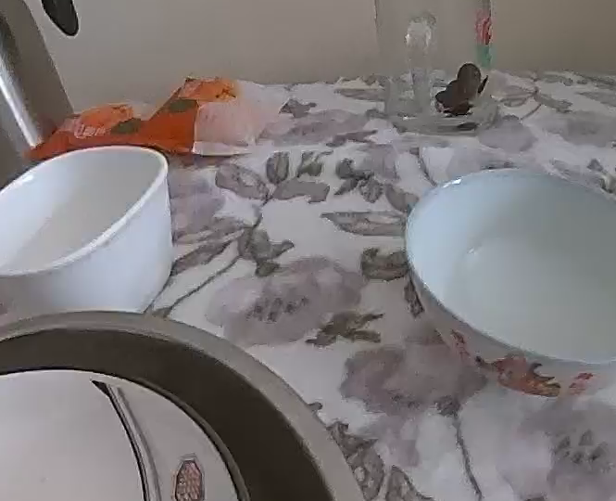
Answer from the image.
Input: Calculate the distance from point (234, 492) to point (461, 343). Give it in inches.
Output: approx. 4.0 inches
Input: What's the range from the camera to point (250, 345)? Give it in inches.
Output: approx. 10.2 inches
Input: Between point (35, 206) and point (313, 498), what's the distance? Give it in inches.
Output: approx. 10.2 inches
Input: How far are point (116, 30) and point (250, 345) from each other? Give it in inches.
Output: approx. 15.3 inches
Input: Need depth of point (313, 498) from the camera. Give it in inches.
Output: approx. 5.1 inches
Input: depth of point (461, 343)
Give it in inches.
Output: approx. 7.6 inches
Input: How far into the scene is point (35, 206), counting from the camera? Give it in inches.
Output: approx. 12.2 inches
